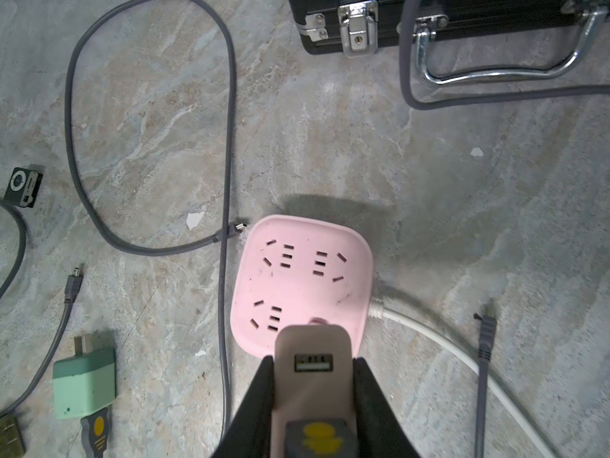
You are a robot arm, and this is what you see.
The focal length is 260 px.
Operator: Can u tell how long the green charger at (84, 379) is
In centimetres, please. Just the number.
Robot: 7.0
Operator: camera to the green charger at (84, 379) distance pls
In centimetres, please. Just the number.
Robot: 21.9
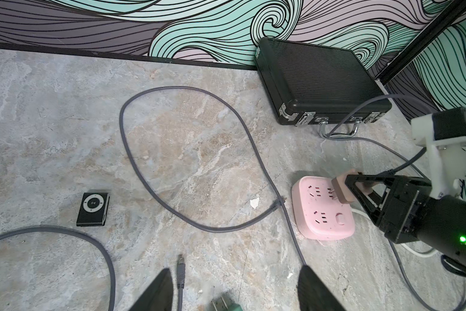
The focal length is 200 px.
Operator: camera to the pink power strip distance pls
In centimetres, please. Just the number.
Robot: 32.8
